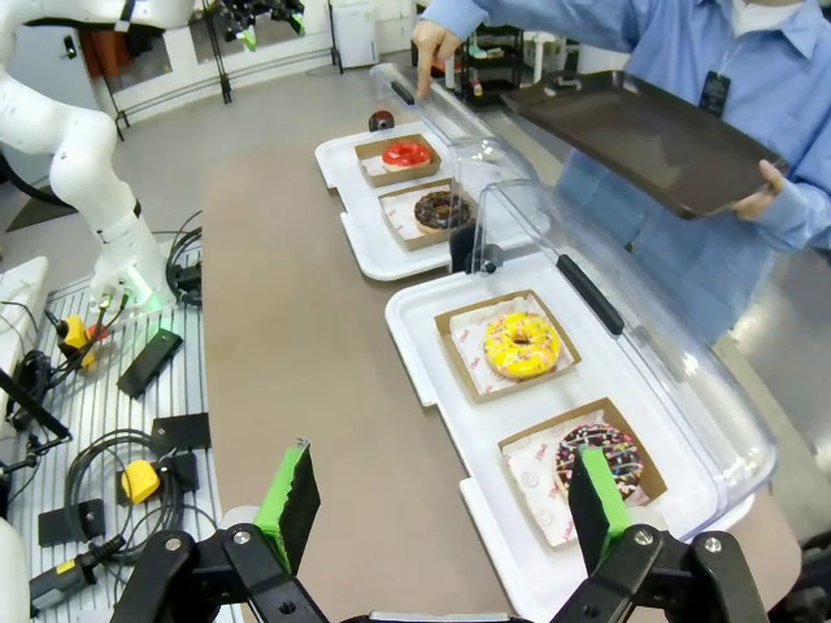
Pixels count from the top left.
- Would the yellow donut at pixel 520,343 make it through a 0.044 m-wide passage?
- No.
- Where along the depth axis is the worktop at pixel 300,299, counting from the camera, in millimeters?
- 671 mm.
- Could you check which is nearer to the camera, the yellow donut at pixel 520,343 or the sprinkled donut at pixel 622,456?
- The sprinkled donut.
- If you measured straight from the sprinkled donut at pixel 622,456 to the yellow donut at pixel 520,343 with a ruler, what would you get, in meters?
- 0.18 m.
